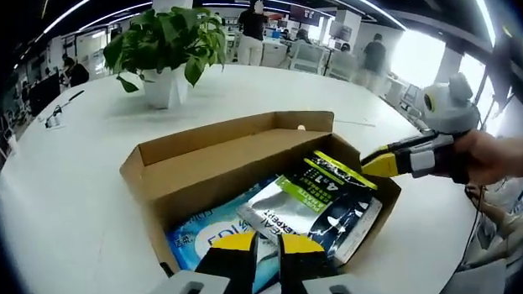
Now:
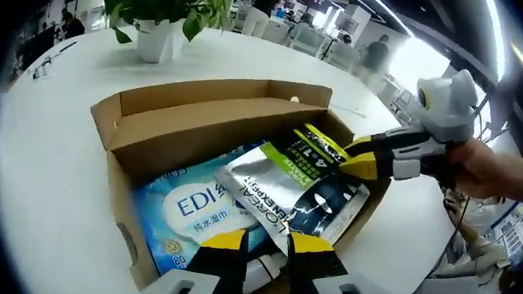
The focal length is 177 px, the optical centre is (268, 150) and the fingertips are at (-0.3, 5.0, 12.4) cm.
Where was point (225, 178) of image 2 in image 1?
[247, 214]
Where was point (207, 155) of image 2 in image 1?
[228, 196]
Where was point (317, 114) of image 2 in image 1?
[323, 140]
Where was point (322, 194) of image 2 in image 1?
[335, 216]
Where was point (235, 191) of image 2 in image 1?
[257, 224]
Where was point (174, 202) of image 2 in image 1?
[204, 240]
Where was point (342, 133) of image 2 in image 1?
[349, 153]
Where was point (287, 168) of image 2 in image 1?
[301, 197]
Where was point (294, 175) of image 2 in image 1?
[308, 203]
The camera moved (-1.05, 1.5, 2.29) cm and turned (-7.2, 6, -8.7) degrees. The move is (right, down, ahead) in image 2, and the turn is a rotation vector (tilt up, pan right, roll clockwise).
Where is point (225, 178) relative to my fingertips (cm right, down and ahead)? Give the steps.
Match in image 1: (247, 214)
Lens distortion: small
With the camera's turn undone = (247, 214) rotated by (7.2, -6, 8.7) degrees = (221, 186)
Shift in y = 186 - 178 = 8 px, too small to triangulate
Depth by eye ≈ 17.7 cm
Right of the camera = (x - centre x) × depth / focal length = (225 - 268) × 17.7 / 177 = -4.3 cm
Down from the camera = (y - centre y) × depth / focal length = (178 - 150) × 17.7 / 177 = 2.8 cm
Offset = (right, down, depth) - fingertips = (-4.3, 2.8, 17.7) - (-0.3, 5.0, 12.4) = (-4.0, -2.2, 5.3) cm
Between the fingers? no
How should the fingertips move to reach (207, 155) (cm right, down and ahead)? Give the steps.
Match in image 1: (228, 196)
Lens distortion: too large to triangulate
Depth by eye ≈ 18.4 cm
Right of the camera ≈ -6.5 cm
Down from the camera ≈ 0.6 cm
Offset = (right, down, depth) - fingertips = (-6.5, 0.6, 18.4) - (-0.3, 5.0, 12.4) = (-6.2, -4.4, 6.0) cm
Between the fingers? no
